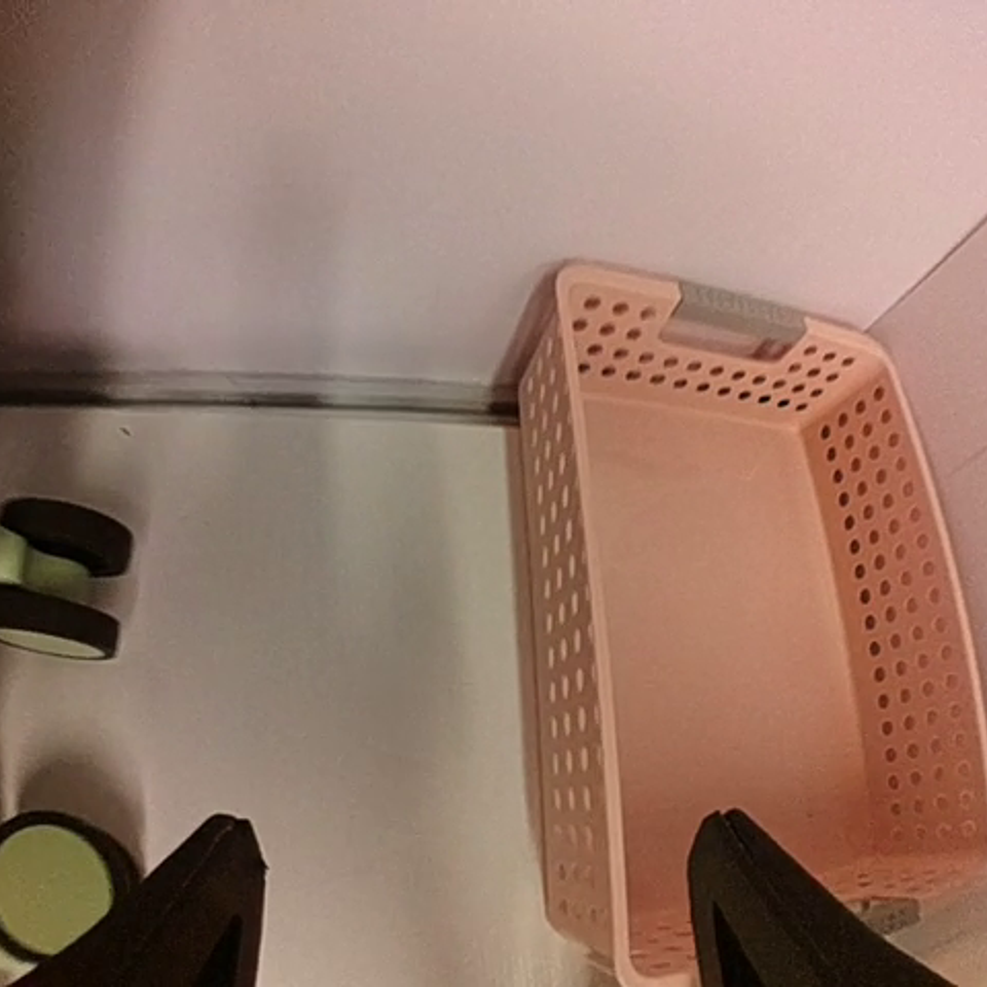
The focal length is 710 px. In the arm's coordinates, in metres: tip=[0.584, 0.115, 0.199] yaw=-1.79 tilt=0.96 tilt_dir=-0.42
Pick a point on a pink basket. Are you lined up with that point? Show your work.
Pink basket: at (751, 626)
Spot straight below the gripper: (352, 836)
Gap right in the image ≈ 0.202 m
Gap up in the image ≈ 0.098 m
Image right, in the arm's axes = (cos(yaw), sin(yaw)) = (cos(-1.79), sin(-1.79)) = (-0.217, -0.976)
Image up, in the arm's axes = (-sin(yaw), cos(yaw)) = (0.976, -0.217)
Move = gap right * image right + gap up * image up = 0.202 * (-0.217, -0.976) + 0.098 * (0.976, -0.217) = (0.052, -0.218) m
New position = tip + move = (0.584, 0.115) + (0.052, -0.218) = (0.636, -0.103) m
Distance to move = sqrt(0.052^2 + (-0.218)^2) = 0.224 m
Lined up (within 0.02 m)? 0.224 >= 0.02, so no
